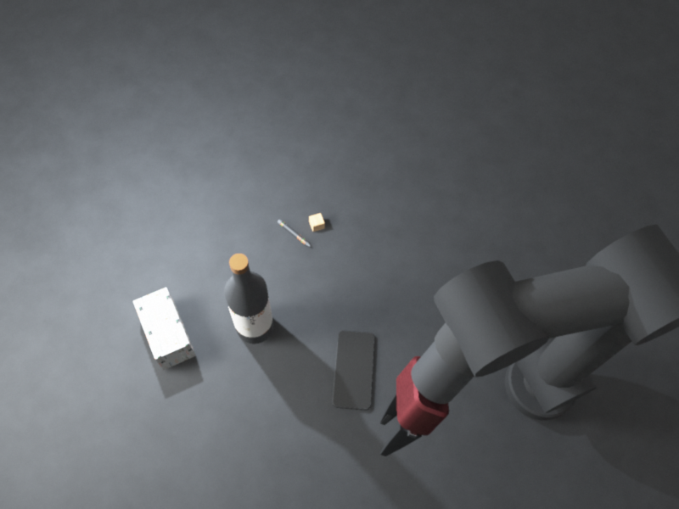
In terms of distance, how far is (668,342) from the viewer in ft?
4.304

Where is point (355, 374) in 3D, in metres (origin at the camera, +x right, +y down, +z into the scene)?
(0.031, 0.237, 1.252)

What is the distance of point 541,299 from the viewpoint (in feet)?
2.529

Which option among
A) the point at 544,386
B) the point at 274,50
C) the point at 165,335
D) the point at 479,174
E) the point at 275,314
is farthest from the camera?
the point at 274,50

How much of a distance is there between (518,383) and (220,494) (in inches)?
23.48

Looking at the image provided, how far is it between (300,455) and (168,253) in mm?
514

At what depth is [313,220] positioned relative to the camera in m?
1.384

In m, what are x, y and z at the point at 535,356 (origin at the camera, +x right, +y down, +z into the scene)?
(0.355, 0.185, 1.148)

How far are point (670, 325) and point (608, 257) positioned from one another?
4.12 inches

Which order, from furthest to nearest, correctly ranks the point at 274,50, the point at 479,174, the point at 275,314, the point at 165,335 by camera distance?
the point at 274,50 > the point at 479,174 > the point at 275,314 > the point at 165,335

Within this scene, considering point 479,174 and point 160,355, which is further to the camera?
point 479,174

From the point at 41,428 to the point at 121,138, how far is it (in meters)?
0.676

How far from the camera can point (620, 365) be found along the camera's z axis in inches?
50.65

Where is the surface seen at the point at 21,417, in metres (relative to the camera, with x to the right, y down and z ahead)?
(-0.603, 0.310, 1.203)

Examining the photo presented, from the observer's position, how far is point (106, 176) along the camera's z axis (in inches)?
57.10

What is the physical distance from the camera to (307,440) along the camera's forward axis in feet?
3.939

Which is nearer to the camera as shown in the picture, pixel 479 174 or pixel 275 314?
pixel 275 314

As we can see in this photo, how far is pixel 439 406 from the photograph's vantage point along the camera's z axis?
0.870m

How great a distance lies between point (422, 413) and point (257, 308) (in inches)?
15.38

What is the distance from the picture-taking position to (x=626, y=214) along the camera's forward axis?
4.752ft

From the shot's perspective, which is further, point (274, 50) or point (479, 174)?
point (274, 50)

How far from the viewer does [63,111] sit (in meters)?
1.530

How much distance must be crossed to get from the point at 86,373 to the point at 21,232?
1.213 feet
